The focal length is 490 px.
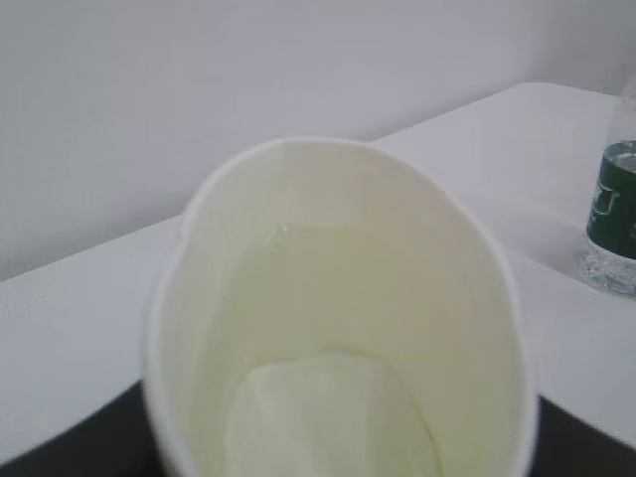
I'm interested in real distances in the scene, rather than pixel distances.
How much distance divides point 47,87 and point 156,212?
0.449 ft

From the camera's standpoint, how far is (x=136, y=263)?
1.173ft

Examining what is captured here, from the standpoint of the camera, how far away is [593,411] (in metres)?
0.234

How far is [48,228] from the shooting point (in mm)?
385

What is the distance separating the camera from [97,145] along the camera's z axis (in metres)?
0.375

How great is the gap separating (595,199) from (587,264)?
0.148 ft

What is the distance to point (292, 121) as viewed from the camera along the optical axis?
478 millimetres

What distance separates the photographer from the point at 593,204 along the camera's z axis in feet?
0.945

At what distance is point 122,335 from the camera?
0.295 meters

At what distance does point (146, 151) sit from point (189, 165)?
0.135 feet

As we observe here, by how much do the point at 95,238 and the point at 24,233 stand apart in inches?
2.09

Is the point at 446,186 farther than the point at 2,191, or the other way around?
the point at 446,186

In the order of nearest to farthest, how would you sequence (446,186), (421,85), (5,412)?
(5,412) < (446,186) < (421,85)

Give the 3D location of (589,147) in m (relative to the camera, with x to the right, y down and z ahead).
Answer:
(0.269, -0.074, 0.489)

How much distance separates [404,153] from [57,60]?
31.6cm

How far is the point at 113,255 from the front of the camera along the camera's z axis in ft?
1.206

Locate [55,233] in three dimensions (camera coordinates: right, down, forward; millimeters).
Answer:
(-208, 9, 390)

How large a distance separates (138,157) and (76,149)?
0.156ft

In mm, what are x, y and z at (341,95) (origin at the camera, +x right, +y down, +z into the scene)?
(24, -129, 499)

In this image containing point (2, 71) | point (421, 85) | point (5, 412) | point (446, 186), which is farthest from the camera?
point (421, 85)

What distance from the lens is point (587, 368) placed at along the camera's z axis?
10.11 inches

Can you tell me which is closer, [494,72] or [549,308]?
[549,308]

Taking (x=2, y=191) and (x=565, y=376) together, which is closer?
(x=565, y=376)
